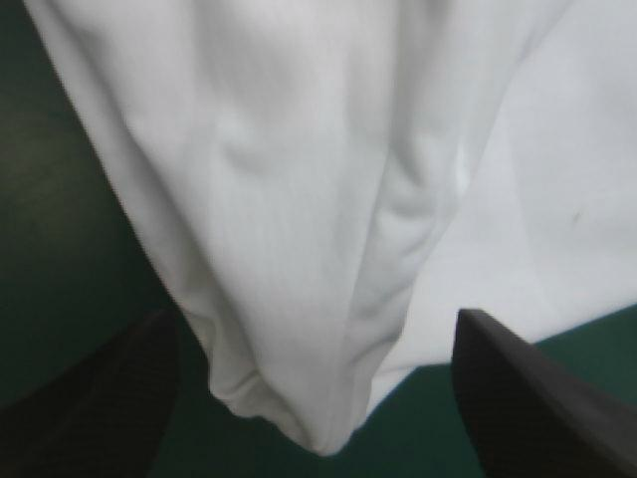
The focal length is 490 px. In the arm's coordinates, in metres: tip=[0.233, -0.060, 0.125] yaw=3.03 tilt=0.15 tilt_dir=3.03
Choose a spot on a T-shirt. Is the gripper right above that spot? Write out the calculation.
T-shirt: at (318, 218)
Spot straight below the gripper: (315, 321)
Error right in the image ≈ 0.003 m
Error up in the image ≈ 0.026 m
Image right, in the arm's axes = (cos(yaw), sin(yaw)) = (cos(3.03), sin(3.03)) = (-0.994, 0.111)
Image up, in the arm's axes = (-sin(yaw), cos(yaw)) = (-0.111, -0.994)
Move = error right × image right + error up × image up = 0.003 × (-0.994, 0.111) + 0.026 × (-0.111, -0.994) = (-0.006, -0.026) m
Goal = tip + move = (0.233, -0.060) + (-0.006, -0.026) = (0.227, -0.086) m
Length of the move = √((-0.006)² + (-0.026)²) = 0.027 m
Lined up (within 0.02 m)? 0.027 ≥ 0.02, so no
